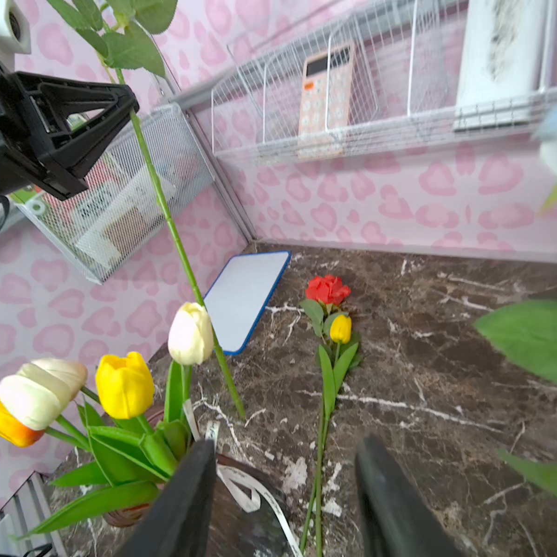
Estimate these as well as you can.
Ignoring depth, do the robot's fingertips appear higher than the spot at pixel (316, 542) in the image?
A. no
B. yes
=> B
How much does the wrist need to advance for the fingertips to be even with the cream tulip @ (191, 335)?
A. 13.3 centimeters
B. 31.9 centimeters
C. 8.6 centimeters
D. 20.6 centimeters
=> A
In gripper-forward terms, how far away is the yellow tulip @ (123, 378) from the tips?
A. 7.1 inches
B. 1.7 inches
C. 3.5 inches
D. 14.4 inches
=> C
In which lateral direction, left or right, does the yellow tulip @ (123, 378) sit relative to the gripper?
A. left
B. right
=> A
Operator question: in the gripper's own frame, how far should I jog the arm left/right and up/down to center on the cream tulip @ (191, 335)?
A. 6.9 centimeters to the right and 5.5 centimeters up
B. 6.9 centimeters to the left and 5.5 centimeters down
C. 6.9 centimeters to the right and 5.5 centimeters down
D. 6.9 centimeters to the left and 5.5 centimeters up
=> B
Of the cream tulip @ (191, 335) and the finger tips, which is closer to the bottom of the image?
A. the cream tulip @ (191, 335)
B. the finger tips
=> B
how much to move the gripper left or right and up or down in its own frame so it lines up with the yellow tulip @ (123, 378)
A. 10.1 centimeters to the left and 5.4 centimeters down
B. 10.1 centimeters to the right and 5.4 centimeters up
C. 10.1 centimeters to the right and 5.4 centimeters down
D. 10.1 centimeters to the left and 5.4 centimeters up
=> A
